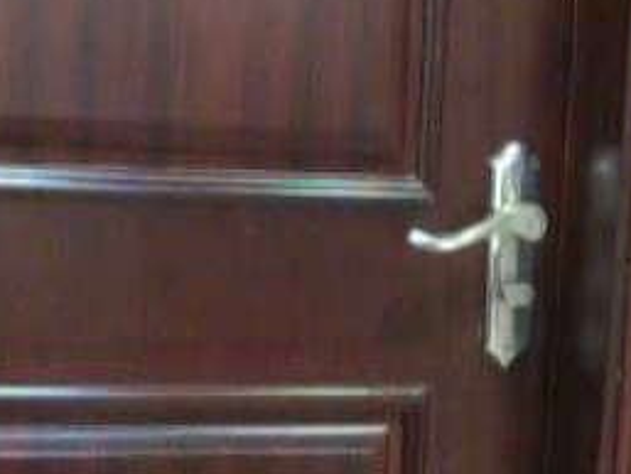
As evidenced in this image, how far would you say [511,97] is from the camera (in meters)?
0.716

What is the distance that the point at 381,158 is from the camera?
0.708 m

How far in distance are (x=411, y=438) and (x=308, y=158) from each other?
0.704ft

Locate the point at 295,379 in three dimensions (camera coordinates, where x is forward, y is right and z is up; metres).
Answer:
(0.714, -0.018, -0.096)

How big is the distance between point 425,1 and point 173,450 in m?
0.370

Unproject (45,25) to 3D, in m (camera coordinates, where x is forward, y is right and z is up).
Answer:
(0.668, -0.223, 0.130)

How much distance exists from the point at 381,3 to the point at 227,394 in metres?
0.289

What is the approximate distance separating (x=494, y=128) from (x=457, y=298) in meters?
0.118

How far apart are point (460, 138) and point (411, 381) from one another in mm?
169

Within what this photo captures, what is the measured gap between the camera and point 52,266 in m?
0.684

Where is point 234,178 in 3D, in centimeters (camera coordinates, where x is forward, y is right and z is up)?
(69.3, -7.0, 3.8)

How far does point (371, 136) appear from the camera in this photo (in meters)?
0.706

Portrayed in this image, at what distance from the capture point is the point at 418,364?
724 mm

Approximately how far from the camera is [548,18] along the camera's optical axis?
2.337ft

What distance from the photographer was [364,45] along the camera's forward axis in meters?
0.698

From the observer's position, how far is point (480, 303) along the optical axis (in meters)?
0.725

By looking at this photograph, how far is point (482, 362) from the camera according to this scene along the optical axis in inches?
28.75

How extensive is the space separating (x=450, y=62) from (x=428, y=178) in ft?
0.253
